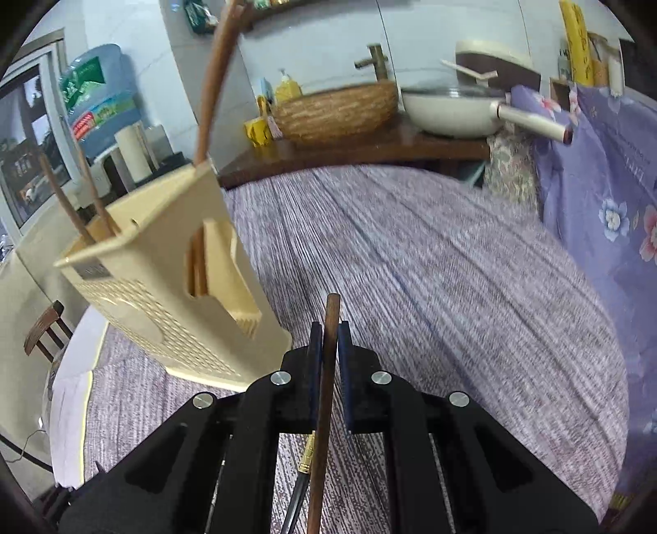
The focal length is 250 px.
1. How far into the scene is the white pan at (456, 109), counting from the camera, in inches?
It's 16.3 inches away.
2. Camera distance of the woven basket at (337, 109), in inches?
20.4 inches.
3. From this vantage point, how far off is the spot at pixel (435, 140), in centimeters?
50.7 centimeters from the camera.
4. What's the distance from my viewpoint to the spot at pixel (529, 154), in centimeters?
40.5 centimeters from the camera.
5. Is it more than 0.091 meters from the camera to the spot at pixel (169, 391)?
Yes.
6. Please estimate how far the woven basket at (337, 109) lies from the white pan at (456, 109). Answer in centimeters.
roughly 27.5 centimeters
